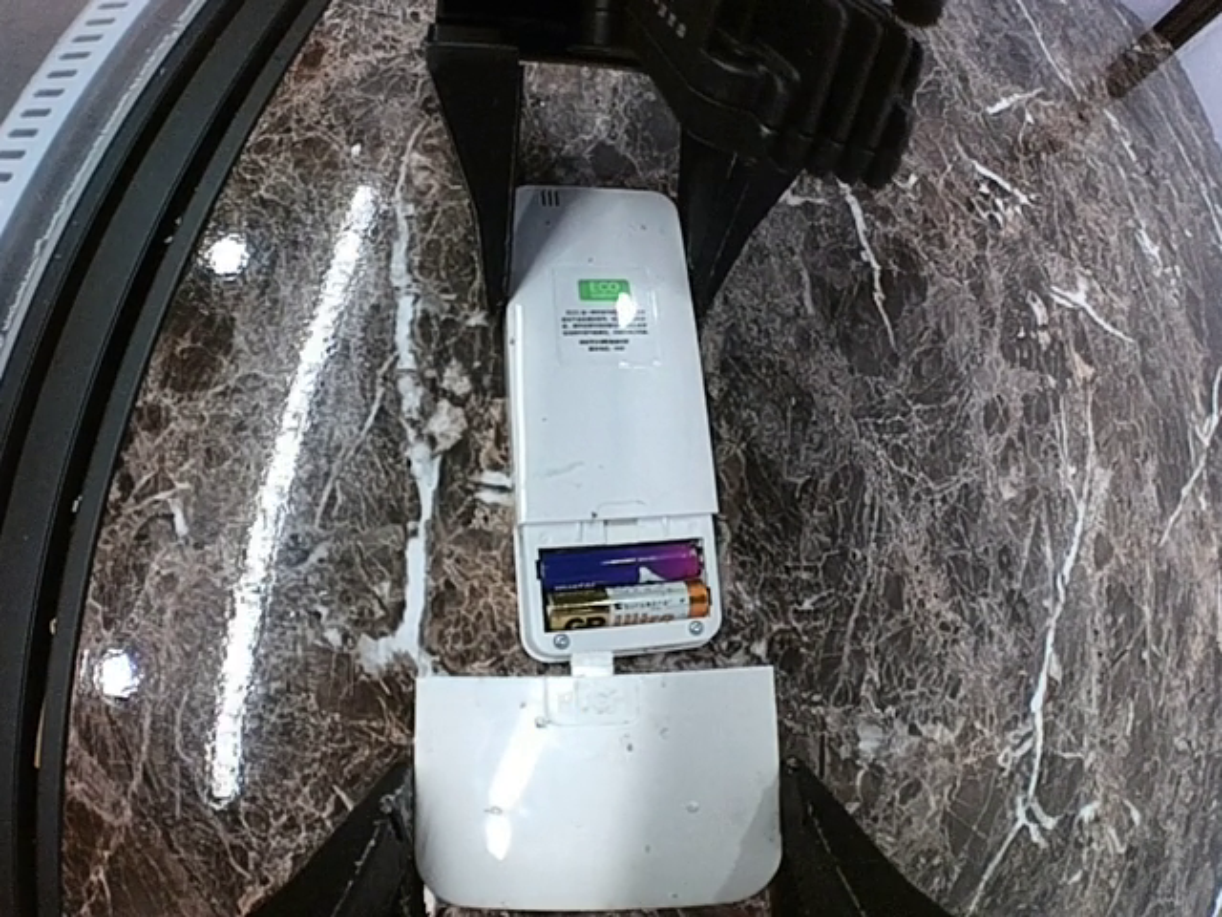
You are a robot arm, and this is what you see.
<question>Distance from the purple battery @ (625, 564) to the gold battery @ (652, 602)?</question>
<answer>13 mm.</answer>
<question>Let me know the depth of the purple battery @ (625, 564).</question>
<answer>168 mm.</answer>
